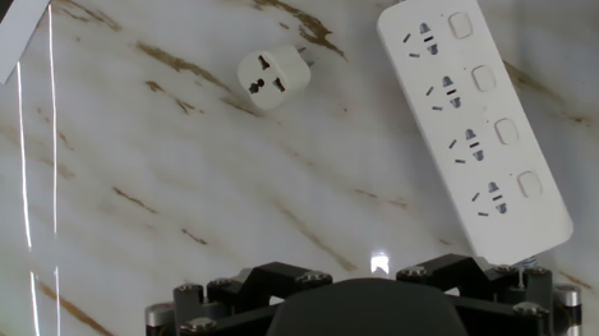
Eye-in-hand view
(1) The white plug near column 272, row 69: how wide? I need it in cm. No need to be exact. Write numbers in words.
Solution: Five centimetres
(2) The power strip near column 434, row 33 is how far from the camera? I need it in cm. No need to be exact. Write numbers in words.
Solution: Forty-two centimetres
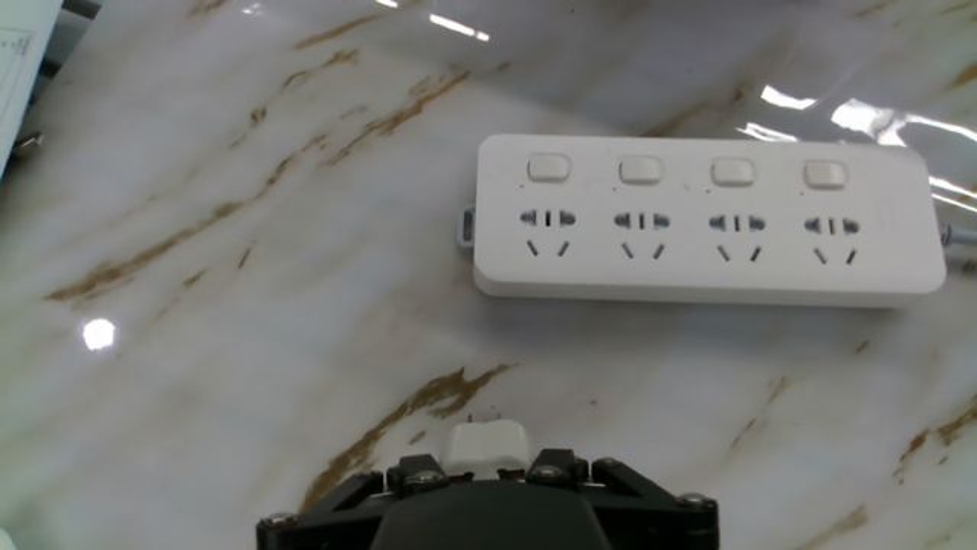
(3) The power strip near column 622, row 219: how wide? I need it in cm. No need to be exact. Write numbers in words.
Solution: Eight centimetres
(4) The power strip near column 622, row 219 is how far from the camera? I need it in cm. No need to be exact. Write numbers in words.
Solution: Thirty-one centimetres
